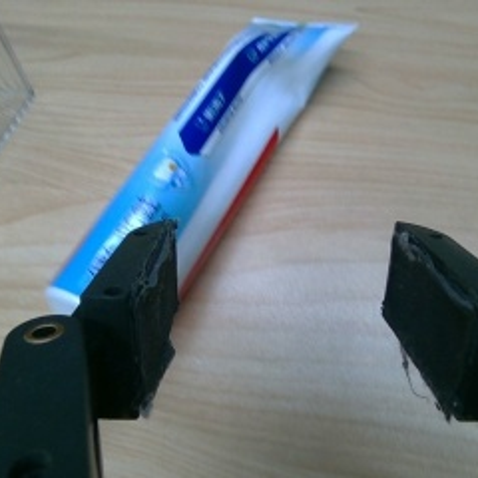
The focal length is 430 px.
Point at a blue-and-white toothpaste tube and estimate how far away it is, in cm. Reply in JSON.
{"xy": [188, 184], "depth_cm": 15.2}
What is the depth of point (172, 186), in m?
0.149
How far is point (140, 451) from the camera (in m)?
0.139
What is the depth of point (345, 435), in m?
0.137
